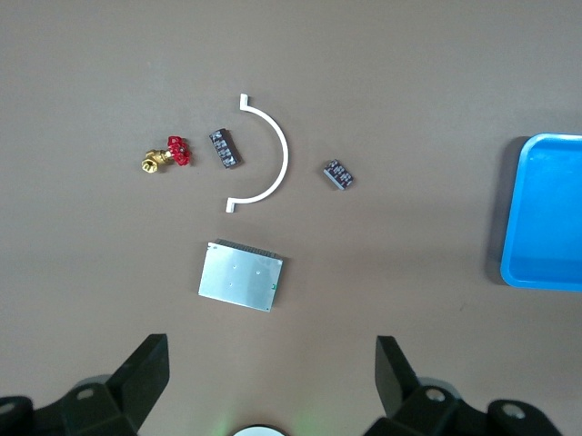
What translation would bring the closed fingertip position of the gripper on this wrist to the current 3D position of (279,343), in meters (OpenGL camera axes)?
(-0.017, -0.170, -0.505)

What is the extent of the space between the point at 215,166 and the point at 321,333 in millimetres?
364

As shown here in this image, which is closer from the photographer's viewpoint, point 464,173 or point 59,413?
point 59,413

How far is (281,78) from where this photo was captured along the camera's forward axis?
1.918 ft

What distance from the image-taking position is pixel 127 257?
2.112ft

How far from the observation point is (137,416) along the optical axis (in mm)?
121

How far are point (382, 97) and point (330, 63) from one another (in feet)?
0.339

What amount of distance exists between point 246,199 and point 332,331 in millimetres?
295

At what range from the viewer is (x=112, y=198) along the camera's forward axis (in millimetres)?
625

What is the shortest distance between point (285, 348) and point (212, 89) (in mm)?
486

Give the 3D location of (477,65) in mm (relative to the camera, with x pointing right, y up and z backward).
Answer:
(303, 258, -576)

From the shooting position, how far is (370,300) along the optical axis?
25.62 inches

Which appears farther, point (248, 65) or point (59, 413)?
point (248, 65)

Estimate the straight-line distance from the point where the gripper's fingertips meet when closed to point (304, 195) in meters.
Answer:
0.468

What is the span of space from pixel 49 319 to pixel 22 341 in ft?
0.246

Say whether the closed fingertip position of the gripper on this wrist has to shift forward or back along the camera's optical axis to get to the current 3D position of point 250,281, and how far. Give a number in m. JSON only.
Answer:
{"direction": "forward", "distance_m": 0.446}

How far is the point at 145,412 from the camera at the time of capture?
12.6 cm

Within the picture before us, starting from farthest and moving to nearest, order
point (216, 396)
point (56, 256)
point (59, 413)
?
point (216, 396), point (56, 256), point (59, 413)

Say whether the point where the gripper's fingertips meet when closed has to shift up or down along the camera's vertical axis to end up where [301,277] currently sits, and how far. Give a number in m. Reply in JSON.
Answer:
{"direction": "down", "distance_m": 0.039}

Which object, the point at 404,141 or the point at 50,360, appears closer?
the point at 404,141

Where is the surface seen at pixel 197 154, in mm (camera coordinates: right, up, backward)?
(-166, 116, -609)

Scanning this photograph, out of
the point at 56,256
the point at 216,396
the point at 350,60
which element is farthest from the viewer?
the point at 216,396

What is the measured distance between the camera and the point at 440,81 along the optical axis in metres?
0.581

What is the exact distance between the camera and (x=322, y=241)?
2.075 ft

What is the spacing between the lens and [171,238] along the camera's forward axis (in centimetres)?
63.6

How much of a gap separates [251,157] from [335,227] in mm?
191

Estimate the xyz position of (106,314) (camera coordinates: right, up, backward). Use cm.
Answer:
(-35.5, -17.7, -66.4)
